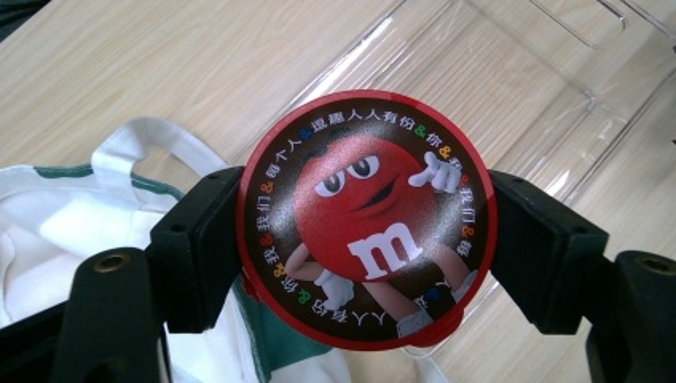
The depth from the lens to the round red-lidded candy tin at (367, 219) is 0.085 metres.
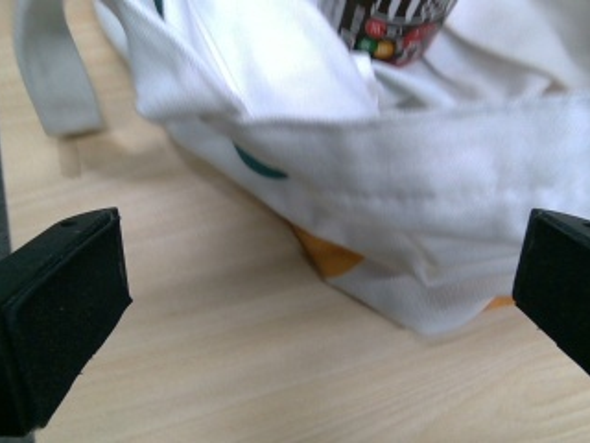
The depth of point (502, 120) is 0.101 metres.
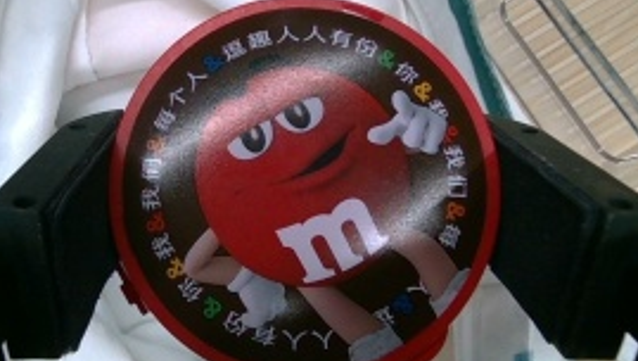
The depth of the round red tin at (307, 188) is 0.079 metres.
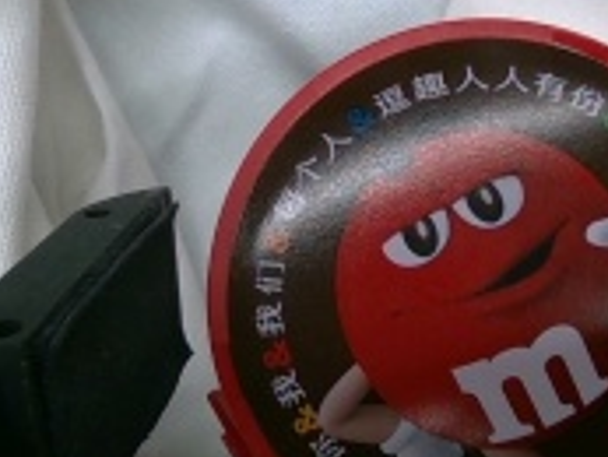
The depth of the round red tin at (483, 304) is 0.075 metres.
